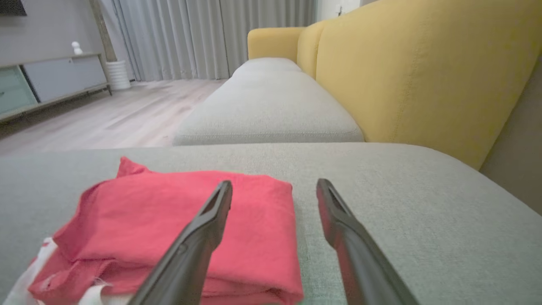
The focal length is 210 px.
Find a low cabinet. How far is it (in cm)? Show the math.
Location: (51, 80)
Endpoints: (43, 60), (54, 103)
Span in the image = sqrt((54 - 43)^2 + (103 - 60)^2) = 44 px
Physical span ≈ 36.7 cm
Depth = focal length * physical span / span in the image = 210 * 36.7 / 44 = 175.2 cm
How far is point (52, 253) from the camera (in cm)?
15.6
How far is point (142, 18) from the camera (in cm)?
297.8
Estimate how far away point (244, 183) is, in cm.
20.9
